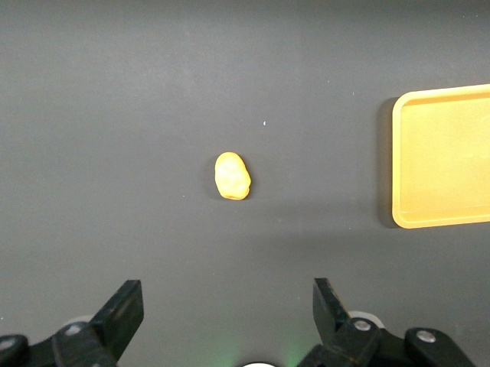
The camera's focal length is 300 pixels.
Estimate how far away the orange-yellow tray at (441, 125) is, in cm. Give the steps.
Actual size ≈ 26.3 cm
Opposite edges: (441, 89), (441, 225)
Size in pixels = 225 − 89 = 136 px
Distance = focal length × actual size ÷ size in pixels = 300 × 26.3 ÷ 136 = 58.0 cm
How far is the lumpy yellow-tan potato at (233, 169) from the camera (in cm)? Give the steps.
Actual size ≈ 9.0 cm
Opposite edges: (233, 152), (233, 199)
Size in pixels = 199 − 152 = 47 px
Distance = focal length × actual size ÷ size in pixels = 300 × 9.0 ÷ 47 = 57.4 cm
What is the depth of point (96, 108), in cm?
57.9
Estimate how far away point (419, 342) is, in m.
0.094
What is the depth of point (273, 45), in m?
0.552
